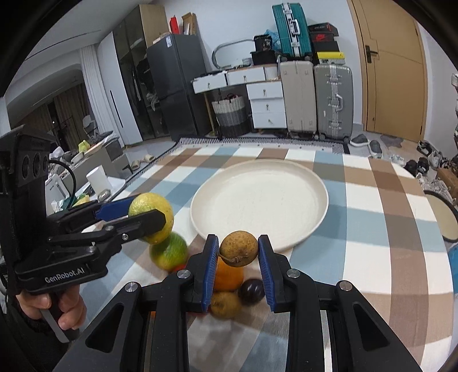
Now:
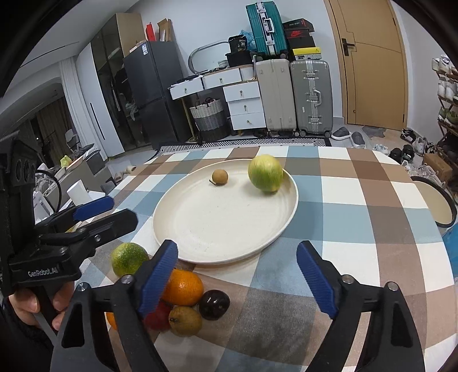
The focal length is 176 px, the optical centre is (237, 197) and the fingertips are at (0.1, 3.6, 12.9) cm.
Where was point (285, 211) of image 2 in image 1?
[316, 212]
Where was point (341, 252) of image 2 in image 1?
[361, 252]
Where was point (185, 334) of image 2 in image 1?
[224, 317]
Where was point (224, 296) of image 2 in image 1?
[262, 283]
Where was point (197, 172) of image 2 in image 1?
[232, 168]
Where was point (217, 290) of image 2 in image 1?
[256, 278]
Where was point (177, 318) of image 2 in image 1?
[221, 302]
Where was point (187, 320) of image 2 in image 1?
[229, 304]
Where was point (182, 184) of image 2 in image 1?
[218, 179]
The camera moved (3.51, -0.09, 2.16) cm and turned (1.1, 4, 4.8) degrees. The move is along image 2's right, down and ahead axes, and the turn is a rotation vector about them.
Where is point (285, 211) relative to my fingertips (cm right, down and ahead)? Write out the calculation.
Same point in image 1: (316, 212)
Lens distortion: too large to triangulate
Depth by eye ≈ 22.1 cm
Right of the camera ≈ 6.2 cm
Down from the camera ≈ 1.8 cm
From the fingertips = (right, down, depth) - fingertips = (6.2, 1.8, 22.1) - (0.1, 3.6, 12.9) = (6.1, -1.8, 9.2) cm
Would closing now pinch that exact spot? no
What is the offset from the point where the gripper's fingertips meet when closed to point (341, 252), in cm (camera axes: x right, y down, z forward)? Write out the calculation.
Same point in image 1: (361, 252)
Lens distortion: too large to triangulate
Depth by eye ≈ 16.2 cm
Right of the camera ≈ 11.4 cm
Down from the camera ≈ 6.0 cm
From the fingertips = (right, down, depth) - fingertips = (11.4, 6.0, 16.2) - (0.1, 3.6, 12.9) = (11.3, 2.4, 3.3) cm
Would closing now pinch that exact spot? no
